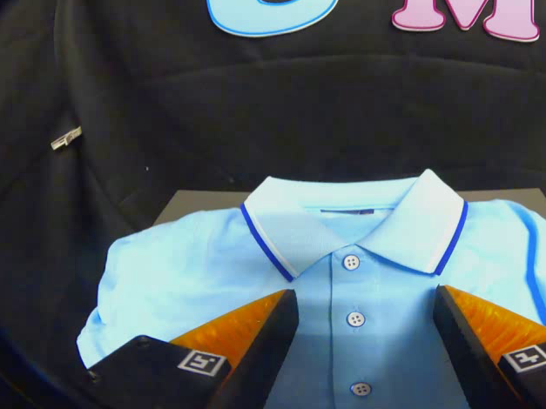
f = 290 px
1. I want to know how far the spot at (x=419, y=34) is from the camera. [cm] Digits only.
42.0
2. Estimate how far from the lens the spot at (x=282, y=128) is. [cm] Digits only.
65.1
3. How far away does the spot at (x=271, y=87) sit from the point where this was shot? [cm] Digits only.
58.0
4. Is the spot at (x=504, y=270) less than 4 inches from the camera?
No
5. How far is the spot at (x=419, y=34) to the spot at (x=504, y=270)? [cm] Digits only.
55.3
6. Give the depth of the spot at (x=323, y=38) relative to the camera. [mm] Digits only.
477
